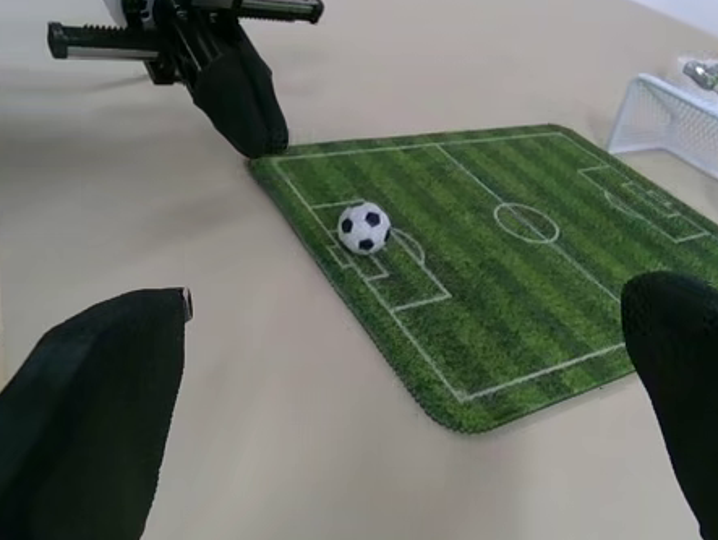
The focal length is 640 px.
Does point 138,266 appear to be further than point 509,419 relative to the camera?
Yes

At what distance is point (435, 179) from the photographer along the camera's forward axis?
1.138ft

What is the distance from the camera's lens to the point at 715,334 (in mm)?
75

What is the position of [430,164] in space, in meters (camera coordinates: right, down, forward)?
(0.040, -0.060, 0.358)

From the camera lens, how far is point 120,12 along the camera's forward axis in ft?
0.956

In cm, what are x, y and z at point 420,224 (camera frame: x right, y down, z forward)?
(3.0, -2.2, 30.7)

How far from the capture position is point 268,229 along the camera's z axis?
0.287 metres

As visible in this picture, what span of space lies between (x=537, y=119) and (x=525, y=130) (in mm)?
28

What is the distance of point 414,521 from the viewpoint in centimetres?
18.2

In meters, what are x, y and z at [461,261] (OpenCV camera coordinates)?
(0.046, -0.004, 0.287)

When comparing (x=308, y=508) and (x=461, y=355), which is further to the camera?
(x=461, y=355)

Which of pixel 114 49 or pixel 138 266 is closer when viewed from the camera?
pixel 138 266

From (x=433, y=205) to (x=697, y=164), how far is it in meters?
0.209

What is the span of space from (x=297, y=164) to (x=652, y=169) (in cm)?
23.3

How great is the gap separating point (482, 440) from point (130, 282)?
14.2 cm

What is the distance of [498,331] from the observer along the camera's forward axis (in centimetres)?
25.2

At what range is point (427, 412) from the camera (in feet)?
0.700

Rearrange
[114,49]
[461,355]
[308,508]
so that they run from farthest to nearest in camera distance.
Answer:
1. [114,49]
2. [461,355]
3. [308,508]

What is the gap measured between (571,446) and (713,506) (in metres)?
0.138

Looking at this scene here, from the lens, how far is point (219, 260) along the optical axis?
0.265m

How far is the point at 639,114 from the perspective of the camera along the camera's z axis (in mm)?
407

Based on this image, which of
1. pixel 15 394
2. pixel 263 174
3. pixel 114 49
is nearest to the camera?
pixel 15 394

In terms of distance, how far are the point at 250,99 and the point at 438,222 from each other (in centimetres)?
10.6
